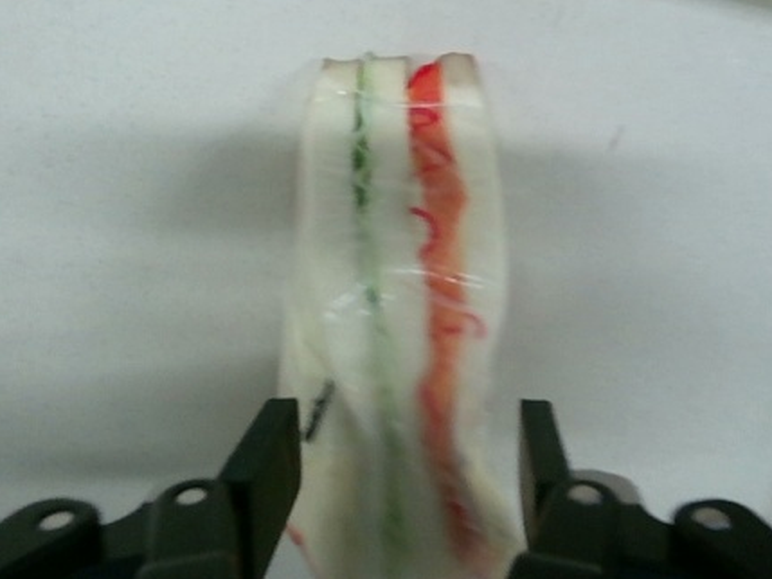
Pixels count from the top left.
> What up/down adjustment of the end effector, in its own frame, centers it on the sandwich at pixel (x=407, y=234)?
0.043 meters up.
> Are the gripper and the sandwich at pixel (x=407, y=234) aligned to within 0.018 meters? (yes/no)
No.
